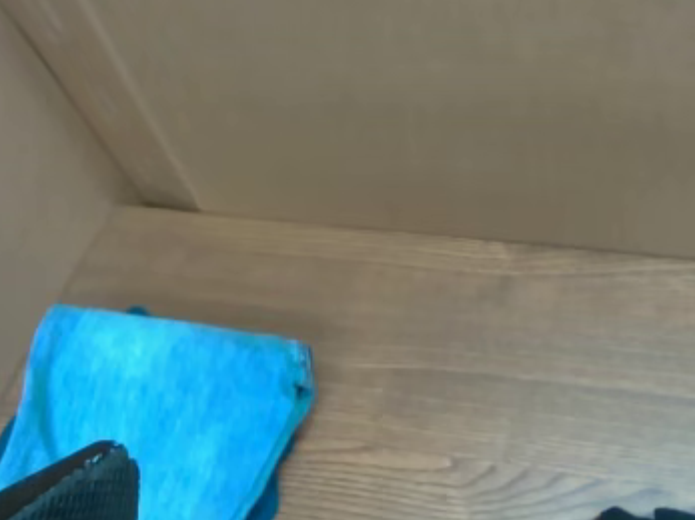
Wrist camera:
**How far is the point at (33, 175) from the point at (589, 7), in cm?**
Around 58.3 cm, point to point.

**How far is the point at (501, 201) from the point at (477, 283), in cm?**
Around 9.5 cm, point to point.

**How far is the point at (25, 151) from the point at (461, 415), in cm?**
Around 51.7 cm, point to point.

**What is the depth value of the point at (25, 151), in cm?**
Its depth is about 71.8 cm.

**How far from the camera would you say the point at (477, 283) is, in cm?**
Around 70.3 cm.

